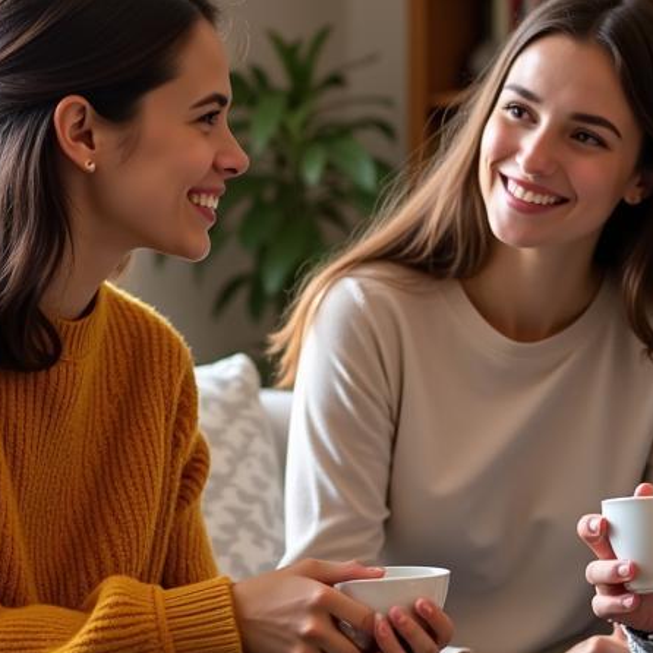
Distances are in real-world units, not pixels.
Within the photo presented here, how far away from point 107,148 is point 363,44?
349 centimetres

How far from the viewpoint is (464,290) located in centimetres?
252

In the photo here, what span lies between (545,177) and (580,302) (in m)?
0.20

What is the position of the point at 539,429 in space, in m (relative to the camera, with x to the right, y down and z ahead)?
(0.24, 0.12, 2.44)

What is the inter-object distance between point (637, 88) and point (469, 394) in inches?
15.5

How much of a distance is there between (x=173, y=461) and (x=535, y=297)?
53cm

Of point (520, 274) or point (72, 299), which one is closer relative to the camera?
point (72, 299)

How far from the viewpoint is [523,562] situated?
2406 millimetres

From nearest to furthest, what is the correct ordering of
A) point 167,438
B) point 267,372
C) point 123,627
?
point 123,627, point 167,438, point 267,372

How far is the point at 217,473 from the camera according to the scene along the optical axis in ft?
8.88

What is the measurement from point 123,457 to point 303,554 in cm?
31

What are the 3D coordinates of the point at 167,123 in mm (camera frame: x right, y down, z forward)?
(-150, -192, 2109)

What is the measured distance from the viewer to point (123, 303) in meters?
2.21

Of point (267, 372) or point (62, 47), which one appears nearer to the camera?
point (62, 47)

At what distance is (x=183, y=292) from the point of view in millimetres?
5015

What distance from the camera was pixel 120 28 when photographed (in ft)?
6.83

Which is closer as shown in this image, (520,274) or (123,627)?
(123,627)

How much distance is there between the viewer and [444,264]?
2.54 meters

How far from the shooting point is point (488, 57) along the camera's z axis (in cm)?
509

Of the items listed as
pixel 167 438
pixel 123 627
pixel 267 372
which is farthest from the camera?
pixel 267 372

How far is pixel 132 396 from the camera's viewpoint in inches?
84.8

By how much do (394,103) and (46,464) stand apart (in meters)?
3.35

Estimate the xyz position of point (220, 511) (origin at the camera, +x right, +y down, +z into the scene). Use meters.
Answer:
(-0.13, 0.23, 2.67)
